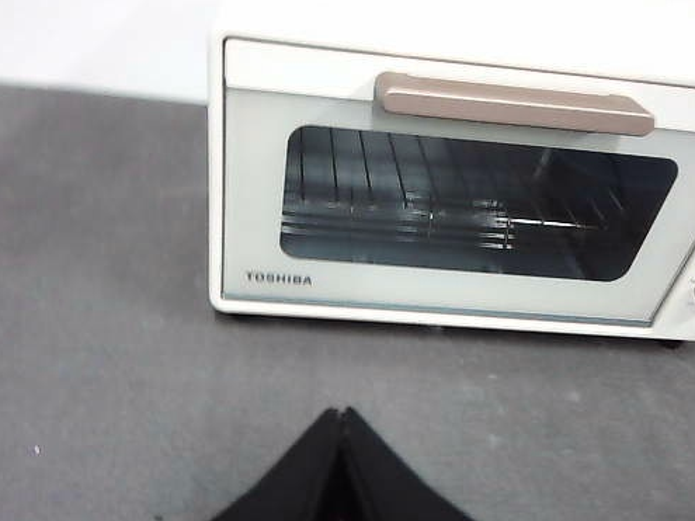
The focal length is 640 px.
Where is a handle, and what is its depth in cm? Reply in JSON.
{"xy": [405, 94], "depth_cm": 29.6}
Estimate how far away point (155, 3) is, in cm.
64.0
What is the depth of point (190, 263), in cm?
48.2
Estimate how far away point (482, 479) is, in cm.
36.4
